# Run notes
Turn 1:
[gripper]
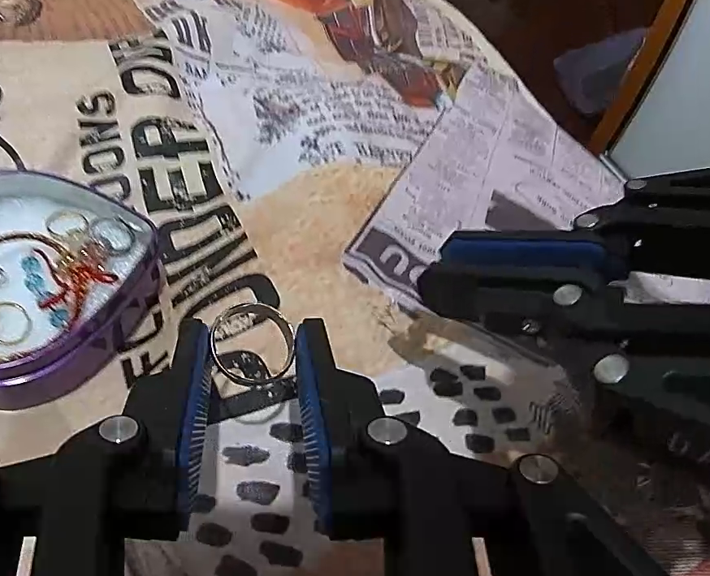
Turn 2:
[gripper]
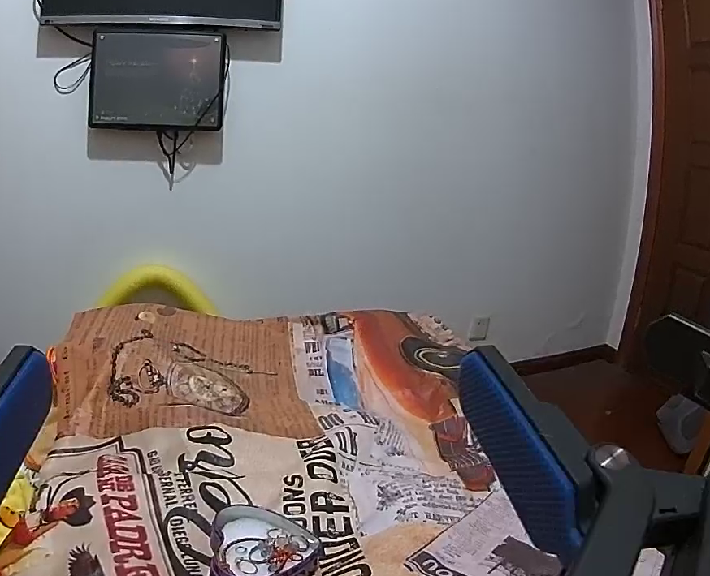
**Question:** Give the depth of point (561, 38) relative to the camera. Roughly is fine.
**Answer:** 177 cm

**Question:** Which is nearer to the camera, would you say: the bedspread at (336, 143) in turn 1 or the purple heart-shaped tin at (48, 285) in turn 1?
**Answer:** The purple heart-shaped tin

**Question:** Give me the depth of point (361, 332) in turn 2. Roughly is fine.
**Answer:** 99 cm

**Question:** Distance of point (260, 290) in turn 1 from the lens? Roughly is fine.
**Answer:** 19 cm

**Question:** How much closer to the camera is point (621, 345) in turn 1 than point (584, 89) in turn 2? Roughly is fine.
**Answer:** 177 cm

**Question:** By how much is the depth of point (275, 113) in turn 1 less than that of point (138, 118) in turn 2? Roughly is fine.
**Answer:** 98 cm

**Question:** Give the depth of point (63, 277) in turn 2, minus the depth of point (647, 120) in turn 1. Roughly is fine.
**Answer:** 30 cm

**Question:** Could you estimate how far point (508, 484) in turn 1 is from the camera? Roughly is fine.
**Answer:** 8 cm

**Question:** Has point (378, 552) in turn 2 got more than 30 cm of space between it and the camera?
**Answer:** Yes

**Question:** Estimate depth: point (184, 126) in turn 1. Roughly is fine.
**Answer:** 26 cm

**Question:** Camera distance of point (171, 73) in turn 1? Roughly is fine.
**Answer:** 28 cm

